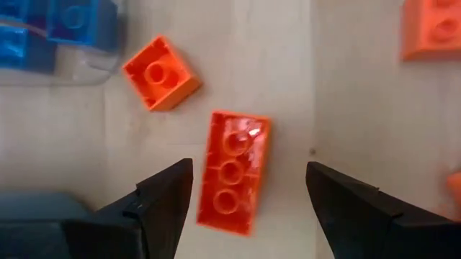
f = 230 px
After trading the spots of the long orange block at x=232, y=171 and the small orange block at x=161, y=73, which way would the long orange block at x=232, y=171 have moved in the picture, right or left? left
Turn the photo upside down with a half-turn. Is the long orange block at x=232, y=171 then to the left or right of the small orange block at x=161, y=73? left
